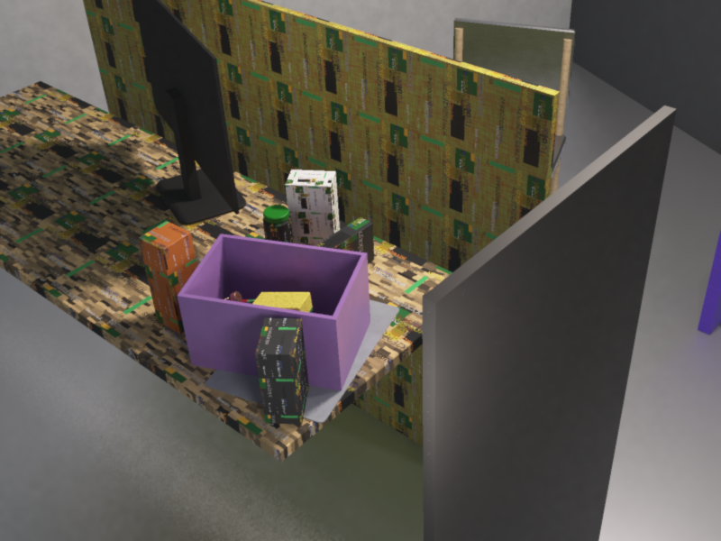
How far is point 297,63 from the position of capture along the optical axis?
2.30m

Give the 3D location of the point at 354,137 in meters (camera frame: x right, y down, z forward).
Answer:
(-0.015, -0.332, 2.289)

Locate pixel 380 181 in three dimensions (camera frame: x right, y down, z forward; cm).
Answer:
(5.1, -22.3, 230.4)

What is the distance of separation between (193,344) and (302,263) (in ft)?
0.85

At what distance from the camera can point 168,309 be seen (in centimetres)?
181.3

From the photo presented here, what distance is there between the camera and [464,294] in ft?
3.68

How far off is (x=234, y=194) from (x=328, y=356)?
1.584 feet

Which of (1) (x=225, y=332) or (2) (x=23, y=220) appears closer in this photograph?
(1) (x=225, y=332)

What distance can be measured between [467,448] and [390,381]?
55.36 inches

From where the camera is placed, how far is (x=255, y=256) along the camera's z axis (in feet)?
5.92

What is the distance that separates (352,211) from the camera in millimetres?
2439

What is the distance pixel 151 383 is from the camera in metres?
3.04

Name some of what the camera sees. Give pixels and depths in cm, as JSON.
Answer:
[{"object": "jar", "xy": [278, 224], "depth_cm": 196.0}, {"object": "box", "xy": [282, 371], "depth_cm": 154.4}]

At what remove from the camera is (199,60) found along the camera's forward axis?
1844mm

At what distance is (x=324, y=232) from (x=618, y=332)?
0.69m

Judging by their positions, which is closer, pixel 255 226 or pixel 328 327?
pixel 328 327

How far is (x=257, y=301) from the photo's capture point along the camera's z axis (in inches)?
66.88

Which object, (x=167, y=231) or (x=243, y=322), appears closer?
(x=243, y=322)
